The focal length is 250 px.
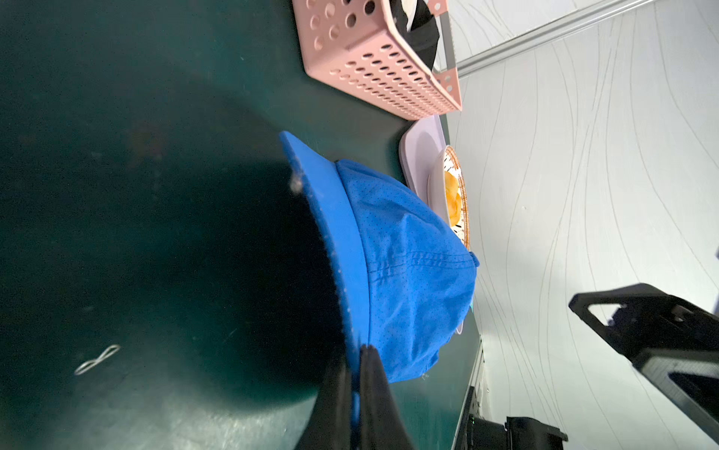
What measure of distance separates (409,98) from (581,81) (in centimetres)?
58.7

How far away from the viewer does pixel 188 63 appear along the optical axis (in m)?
0.13

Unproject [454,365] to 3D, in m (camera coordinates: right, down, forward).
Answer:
(0.191, 0.266, 0.483)

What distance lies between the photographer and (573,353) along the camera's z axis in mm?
631

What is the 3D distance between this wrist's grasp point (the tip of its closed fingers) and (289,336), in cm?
8.6

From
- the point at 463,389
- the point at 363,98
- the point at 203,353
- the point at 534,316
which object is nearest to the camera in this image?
the point at 203,353

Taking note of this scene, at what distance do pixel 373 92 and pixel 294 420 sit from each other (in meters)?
0.27

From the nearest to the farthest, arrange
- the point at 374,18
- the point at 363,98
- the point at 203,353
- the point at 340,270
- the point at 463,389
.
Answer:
the point at 340,270
the point at 203,353
the point at 374,18
the point at 363,98
the point at 463,389

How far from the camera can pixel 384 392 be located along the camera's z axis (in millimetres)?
71

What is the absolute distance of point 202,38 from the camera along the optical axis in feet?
0.46

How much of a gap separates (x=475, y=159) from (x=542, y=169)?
0.524ft

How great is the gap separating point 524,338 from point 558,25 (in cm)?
74.1

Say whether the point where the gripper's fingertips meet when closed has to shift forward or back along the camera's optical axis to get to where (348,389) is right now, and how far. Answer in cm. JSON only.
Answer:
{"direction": "back", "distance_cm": 2.3}

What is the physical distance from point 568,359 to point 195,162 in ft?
2.89

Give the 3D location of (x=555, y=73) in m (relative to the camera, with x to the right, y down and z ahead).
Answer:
(0.496, -0.334, 0.623)

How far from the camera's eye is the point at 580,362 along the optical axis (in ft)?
2.05

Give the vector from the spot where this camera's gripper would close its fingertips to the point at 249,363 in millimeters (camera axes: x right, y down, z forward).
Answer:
(-59, 26, 46)

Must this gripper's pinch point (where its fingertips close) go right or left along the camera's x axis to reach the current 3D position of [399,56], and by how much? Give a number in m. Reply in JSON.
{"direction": "right", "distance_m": 0.034}

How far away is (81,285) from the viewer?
0.09 metres

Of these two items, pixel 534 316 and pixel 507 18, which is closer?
pixel 507 18

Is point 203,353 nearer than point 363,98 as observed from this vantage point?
Yes

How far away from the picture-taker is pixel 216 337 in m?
0.13

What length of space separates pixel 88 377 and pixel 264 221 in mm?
95

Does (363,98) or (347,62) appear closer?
(347,62)

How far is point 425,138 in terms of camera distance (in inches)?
18.80

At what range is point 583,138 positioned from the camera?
0.60m

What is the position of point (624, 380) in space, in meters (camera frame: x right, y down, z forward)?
(0.625, 0.354, 0.584)
